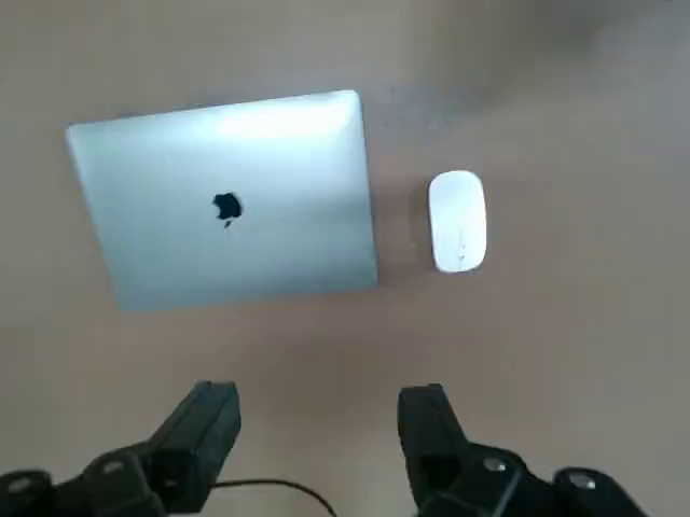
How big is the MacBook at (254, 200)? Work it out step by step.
Real size ≈ 30.4 cm
Endpoints: (92, 218), (367, 188)
Apparent size = sqrt((367 - 92)^2 + (218 - 188)^2) = 277 px
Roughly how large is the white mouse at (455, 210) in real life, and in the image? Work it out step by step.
Real size ≈ 11.2 cm
Endpoints: (453, 170), (458, 271)
Apparent size = sqrt((458 - 453)^2 + (271 - 170)^2) = 101 px
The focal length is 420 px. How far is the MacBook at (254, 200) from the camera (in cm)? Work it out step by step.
Depth = focal length * real size / apparent size = 420 * 30.4 / 277 = 46.1 cm
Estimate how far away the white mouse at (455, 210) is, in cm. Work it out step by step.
Depth = focal length * real size / apparent size = 420 * 11.2 / 101 = 46.6 cm
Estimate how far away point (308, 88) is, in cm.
42.4
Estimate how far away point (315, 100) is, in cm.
42.2
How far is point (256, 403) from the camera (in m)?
0.529
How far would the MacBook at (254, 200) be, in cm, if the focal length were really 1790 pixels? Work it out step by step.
Depth = focal length * real size / apparent size = 1790 * 30.4 / 277 = 196.4 cm
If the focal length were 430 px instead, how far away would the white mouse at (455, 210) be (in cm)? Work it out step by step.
Depth = focal length * real size / apparent size = 430 * 11.2 / 101 = 47.7 cm
